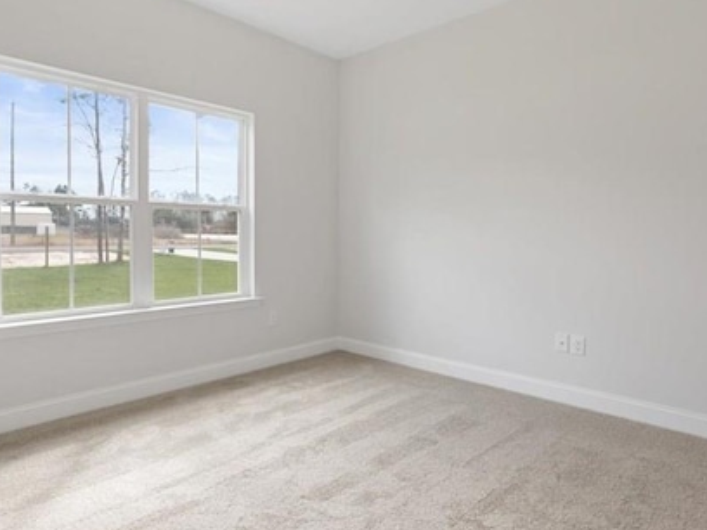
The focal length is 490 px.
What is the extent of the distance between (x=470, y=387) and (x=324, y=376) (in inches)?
42.3

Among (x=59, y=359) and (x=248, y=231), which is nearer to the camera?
(x=59, y=359)

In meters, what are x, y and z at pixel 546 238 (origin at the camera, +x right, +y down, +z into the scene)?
(1.29, -0.19, 3.53)

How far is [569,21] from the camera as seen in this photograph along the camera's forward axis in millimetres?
3345

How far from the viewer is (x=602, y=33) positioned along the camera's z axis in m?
3.22

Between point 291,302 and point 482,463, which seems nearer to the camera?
point 482,463

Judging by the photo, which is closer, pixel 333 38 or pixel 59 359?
pixel 59 359

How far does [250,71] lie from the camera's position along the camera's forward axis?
3.80 meters

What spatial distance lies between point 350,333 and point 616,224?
235 centimetres

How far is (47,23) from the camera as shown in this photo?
2.63 m

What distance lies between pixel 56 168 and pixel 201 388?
5.79ft

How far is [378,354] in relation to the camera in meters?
4.45

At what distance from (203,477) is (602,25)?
348cm

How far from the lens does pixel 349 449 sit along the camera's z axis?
103 inches

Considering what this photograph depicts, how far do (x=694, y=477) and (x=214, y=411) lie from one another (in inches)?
98.5

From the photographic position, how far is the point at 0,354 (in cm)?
255

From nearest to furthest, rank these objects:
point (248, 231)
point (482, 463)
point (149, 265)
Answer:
point (482, 463) < point (149, 265) < point (248, 231)

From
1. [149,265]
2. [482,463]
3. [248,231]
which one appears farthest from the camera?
[248,231]

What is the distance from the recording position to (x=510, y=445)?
2.78 meters

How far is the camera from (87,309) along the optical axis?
9.80 ft

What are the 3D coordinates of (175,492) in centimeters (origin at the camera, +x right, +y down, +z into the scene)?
(-78, 99, 210)

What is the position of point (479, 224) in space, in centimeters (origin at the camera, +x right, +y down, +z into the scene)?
(92, -31, 383)

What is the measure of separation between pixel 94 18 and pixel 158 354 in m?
2.21
